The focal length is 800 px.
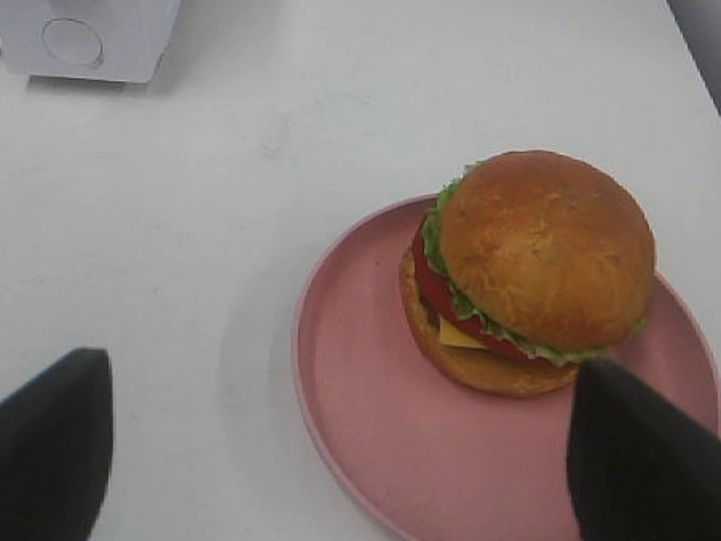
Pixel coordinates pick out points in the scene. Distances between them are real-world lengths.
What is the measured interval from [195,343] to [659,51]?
15.63 inches

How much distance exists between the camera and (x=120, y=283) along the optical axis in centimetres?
41.9

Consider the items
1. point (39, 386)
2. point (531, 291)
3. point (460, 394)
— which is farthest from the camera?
point (460, 394)

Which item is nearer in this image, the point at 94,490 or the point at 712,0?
the point at 94,490

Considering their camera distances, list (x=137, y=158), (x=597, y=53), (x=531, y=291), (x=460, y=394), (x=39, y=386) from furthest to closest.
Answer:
(x=597, y=53)
(x=137, y=158)
(x=460, y=394)
(x=531, y=291)
(x=39, y=386)

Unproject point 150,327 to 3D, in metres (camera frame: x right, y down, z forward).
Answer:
(-0.105, 0.028, 0.403)

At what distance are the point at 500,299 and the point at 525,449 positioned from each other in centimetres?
7.4

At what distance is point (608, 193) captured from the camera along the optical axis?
0.34 metres

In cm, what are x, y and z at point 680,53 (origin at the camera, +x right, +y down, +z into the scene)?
(23.2, -15.7, 57.3)

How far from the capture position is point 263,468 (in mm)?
361

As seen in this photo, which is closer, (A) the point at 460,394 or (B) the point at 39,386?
(B) the point at 39,386

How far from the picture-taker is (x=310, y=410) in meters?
0.35

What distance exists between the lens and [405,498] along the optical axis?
13.67 inches

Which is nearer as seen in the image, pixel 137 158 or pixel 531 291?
pixel 531 291

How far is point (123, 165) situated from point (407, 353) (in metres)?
0.21

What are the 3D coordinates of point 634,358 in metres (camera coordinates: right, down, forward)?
(0.132, 0.042, 0.392)

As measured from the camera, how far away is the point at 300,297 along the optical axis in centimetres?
37.9

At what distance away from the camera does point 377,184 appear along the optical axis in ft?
1.55

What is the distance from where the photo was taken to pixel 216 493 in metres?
0.35

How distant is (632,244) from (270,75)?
29.0 cm

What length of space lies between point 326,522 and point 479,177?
0.16 meters

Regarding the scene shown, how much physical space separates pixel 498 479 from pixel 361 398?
6.9 cm

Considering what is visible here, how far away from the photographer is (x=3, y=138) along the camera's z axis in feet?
1.58
